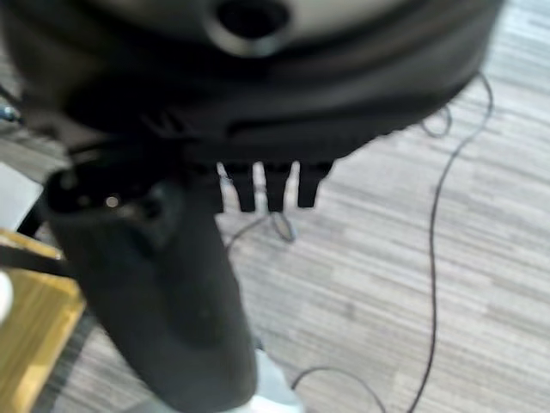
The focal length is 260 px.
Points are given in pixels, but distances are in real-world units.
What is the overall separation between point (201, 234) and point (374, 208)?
56.6 cm

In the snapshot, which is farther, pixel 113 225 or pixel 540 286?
pixel 540 286

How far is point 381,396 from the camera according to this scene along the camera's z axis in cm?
46.9

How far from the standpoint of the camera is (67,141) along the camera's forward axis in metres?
0.07

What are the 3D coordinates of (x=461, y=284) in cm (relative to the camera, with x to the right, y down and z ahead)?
(38.1, 14.1, 53.0)

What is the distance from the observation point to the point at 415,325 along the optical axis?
0.51 meters

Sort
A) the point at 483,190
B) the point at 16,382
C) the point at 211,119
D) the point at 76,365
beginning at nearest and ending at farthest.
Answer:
1. the point at 211,119
2. the point at 16,382
3. the point at 76,365
4. the point at 483,190

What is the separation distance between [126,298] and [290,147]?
0.06m

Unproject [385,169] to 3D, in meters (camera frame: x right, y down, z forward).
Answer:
(0.266, -0.111, 0.624)

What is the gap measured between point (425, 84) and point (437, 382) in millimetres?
600

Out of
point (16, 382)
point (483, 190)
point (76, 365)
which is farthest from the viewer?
point (483, 190)

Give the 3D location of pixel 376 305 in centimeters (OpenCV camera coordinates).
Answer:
(20.5, 18.0, 52.0)

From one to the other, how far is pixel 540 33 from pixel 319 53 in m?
1.21

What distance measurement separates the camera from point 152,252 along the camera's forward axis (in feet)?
0.23

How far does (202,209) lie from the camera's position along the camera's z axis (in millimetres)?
84

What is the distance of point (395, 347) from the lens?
0.49 m

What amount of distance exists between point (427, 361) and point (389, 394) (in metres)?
0.09

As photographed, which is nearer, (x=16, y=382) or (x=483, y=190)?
(x=16, y=382)

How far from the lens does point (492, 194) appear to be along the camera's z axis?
0.59 metres

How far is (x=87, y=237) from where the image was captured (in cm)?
6.2

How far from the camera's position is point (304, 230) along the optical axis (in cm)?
57.9

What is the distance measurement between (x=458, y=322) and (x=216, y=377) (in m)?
0.57

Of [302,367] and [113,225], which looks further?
[302,367]
